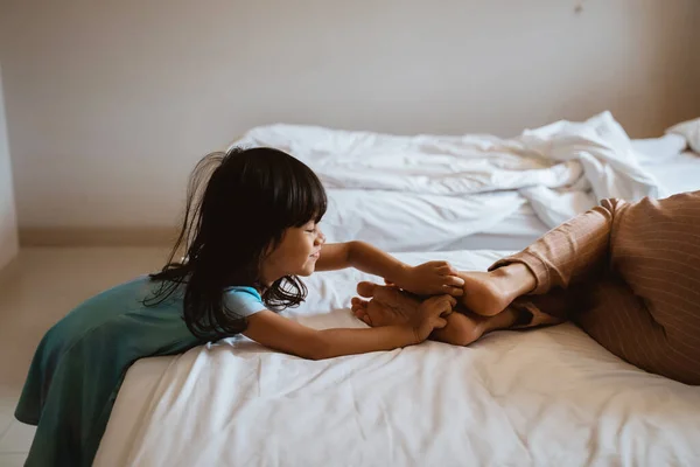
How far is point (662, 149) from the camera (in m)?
2.352
